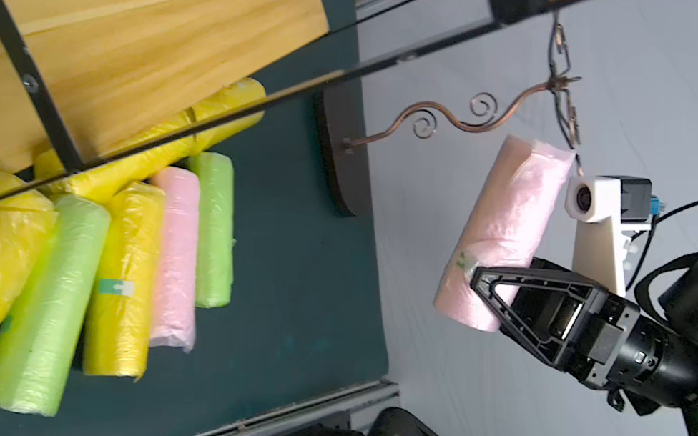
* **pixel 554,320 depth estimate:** 39.0cm
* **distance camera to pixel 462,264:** 38.8cm
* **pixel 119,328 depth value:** 33.3cm
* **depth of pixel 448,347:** 86.3cm
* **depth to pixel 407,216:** 92.1cm
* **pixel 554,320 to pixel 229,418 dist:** 31.7cm
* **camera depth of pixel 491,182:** 39.3cm
